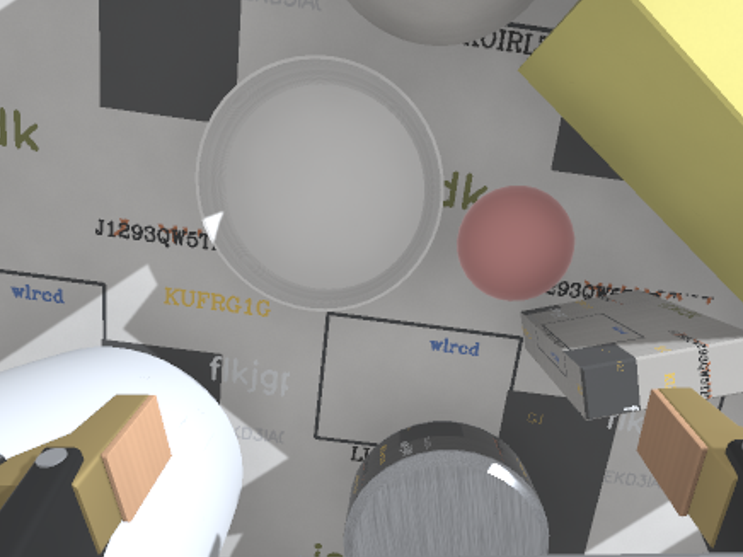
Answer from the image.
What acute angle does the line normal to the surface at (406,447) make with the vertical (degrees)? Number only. 90
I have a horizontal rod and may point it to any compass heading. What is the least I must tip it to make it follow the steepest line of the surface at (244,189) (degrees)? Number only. 0
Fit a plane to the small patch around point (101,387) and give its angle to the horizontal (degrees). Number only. 86
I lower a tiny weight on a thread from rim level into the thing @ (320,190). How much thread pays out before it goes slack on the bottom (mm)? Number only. 13
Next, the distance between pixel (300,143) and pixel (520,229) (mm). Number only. 93
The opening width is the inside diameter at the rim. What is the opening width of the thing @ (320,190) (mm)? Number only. 91
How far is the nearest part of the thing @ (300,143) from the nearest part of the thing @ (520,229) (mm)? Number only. 8
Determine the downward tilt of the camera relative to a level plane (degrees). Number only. 80
